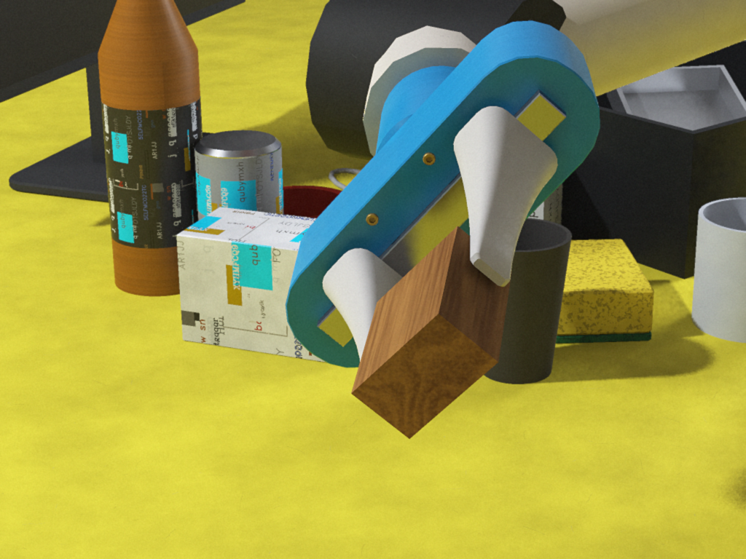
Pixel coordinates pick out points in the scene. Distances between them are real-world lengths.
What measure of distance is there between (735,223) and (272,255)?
1.165 feet

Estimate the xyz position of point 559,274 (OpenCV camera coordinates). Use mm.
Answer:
(124, -3, 1035)

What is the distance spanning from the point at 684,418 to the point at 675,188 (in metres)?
0.274

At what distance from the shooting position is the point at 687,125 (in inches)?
55.88

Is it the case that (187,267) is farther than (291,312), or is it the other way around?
(187,267)

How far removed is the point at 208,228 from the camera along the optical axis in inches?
44.06

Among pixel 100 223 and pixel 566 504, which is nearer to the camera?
pixel 566 504

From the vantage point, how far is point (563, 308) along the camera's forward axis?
1114 millimetres

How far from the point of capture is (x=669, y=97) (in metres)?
1.472

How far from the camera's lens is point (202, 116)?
1727 mm

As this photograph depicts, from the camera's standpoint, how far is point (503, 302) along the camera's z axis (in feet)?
1.712

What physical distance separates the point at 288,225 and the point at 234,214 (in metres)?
0.049

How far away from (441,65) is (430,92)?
44mm

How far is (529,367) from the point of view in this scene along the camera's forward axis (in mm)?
1056

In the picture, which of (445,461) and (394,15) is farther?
(445,461)

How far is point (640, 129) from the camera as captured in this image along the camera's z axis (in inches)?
48.89

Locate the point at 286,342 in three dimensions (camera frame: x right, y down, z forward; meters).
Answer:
(-0.061, 0.045, 1.103)
